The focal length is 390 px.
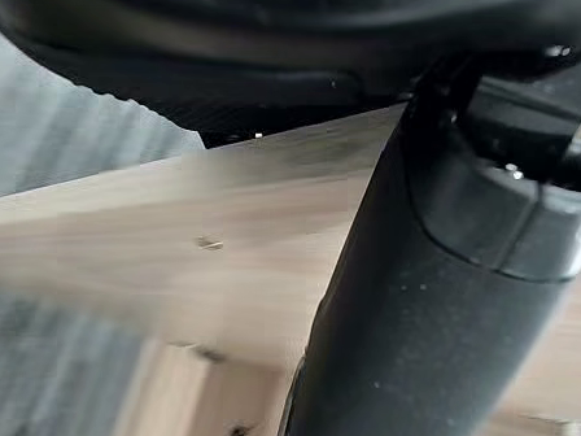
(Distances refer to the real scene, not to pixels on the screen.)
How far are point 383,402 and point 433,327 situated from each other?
18 millimetres

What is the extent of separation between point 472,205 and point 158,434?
2.566 ft

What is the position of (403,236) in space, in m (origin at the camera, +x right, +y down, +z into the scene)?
(0.016, 0.003, 0.055)

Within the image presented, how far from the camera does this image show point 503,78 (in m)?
0.049

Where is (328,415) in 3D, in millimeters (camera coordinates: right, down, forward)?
(7, 36, 74)

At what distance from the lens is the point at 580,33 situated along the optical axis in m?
0.044

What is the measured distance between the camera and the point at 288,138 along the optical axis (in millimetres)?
99

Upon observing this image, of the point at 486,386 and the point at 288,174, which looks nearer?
the point at 486,386

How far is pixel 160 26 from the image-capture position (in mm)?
51

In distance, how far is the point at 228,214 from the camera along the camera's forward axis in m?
0.123

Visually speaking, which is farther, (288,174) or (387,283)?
(288,174)

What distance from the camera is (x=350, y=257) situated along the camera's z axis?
67mm

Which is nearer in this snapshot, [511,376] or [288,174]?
[511,376]

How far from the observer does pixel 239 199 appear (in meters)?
0.110

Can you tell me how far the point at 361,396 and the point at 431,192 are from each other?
0.037 metres

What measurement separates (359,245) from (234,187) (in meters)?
0.052

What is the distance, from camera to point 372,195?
0.063 meters

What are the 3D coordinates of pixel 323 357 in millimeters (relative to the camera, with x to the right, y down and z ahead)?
(6, 26, 73)

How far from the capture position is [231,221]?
128 millimetres
